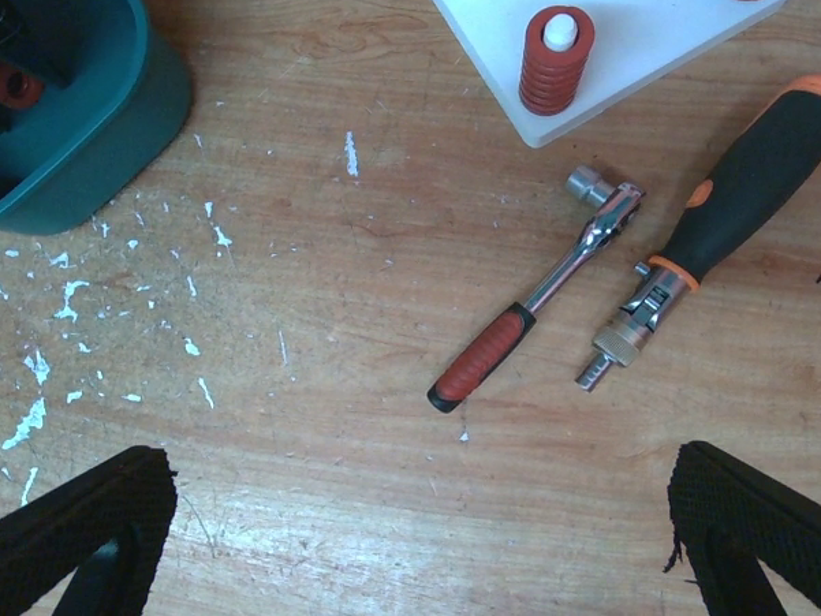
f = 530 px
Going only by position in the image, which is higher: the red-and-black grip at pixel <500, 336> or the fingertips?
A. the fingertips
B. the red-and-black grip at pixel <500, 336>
B

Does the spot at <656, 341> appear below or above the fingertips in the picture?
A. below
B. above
B

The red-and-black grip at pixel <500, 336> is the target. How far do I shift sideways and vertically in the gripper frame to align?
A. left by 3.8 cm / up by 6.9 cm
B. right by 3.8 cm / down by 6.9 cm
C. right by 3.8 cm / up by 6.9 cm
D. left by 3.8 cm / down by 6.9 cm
B

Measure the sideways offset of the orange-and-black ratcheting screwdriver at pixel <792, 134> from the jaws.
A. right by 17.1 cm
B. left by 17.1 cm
A

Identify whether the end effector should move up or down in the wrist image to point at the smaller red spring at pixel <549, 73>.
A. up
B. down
A

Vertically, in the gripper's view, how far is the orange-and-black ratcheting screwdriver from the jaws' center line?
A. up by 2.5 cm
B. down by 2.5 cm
A

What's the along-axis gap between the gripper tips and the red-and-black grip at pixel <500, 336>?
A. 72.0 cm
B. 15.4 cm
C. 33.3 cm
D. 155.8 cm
B

